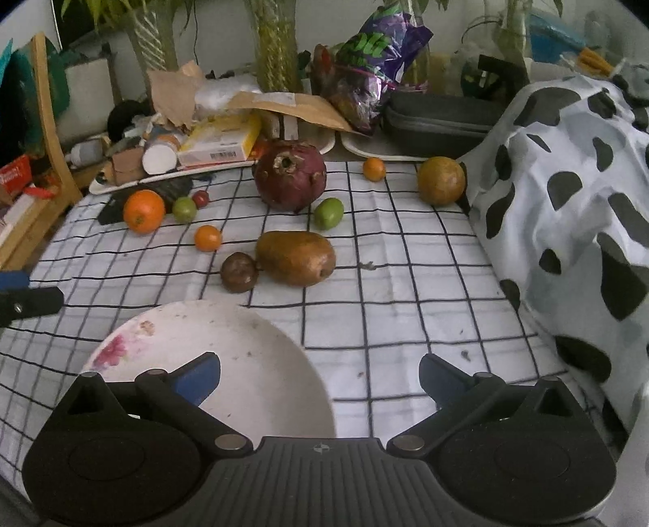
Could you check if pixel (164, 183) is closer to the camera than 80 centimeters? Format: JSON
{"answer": true}
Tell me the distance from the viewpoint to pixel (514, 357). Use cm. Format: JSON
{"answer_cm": 19.9}
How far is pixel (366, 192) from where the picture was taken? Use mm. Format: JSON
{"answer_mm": 337}
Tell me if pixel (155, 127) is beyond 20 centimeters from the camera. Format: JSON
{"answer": true}
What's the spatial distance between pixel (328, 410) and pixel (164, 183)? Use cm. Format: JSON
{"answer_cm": 37.1}
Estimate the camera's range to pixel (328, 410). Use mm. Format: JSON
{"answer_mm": 158}
